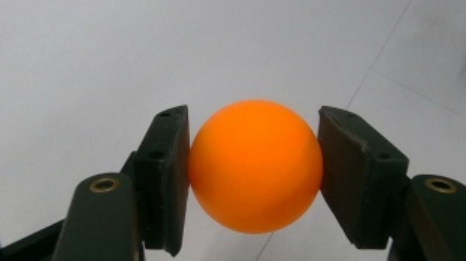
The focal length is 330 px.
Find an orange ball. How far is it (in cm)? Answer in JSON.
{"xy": [256, 161], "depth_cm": 9.6}
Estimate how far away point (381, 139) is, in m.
0.089
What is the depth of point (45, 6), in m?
0.238
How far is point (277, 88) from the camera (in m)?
0.221
